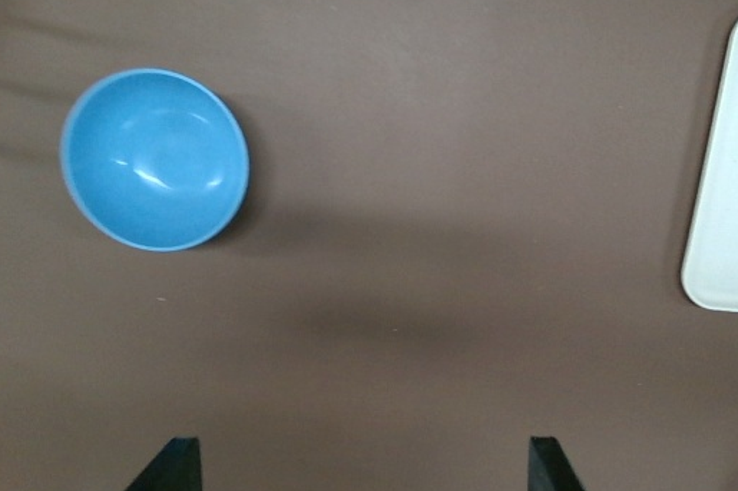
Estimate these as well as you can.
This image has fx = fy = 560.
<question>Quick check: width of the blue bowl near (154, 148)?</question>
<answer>about 0.137 m</answer>
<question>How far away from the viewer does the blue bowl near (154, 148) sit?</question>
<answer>about 0.443 m</answer>
